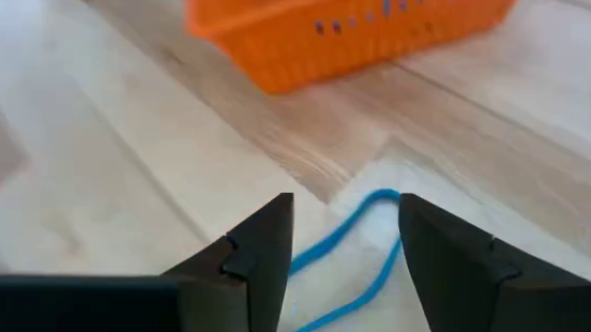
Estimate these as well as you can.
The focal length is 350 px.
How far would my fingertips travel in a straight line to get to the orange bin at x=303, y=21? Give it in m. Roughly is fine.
0.07 m
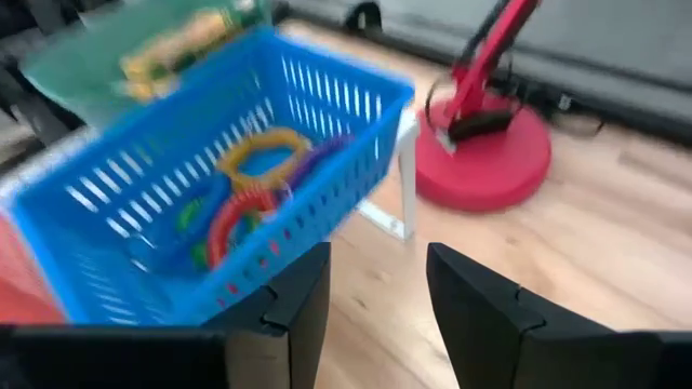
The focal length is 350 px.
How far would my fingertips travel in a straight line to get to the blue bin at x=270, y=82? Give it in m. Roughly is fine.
0.17 m
